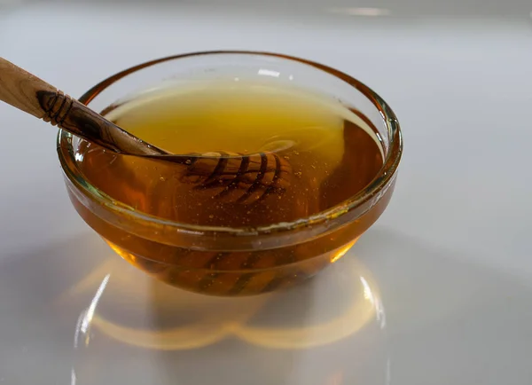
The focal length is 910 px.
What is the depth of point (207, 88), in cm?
37.0
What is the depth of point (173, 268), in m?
0.276
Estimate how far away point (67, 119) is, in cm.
28.5
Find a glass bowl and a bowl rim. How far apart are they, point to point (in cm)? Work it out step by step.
Glass bowl: pixel (220, 243), depth ≈ 26.0 cm
Bowl rim: pixel (259, 231), depth ≈ 25.9 cm
Gap in the image plane ≈ 1.2 cm
Depth gap = 26.0 − 25.9 = 0.1 cm
Distance = √(gap in the image plane² + depth gap²) = √(1.2² + 0.1²) = 1.2 cm
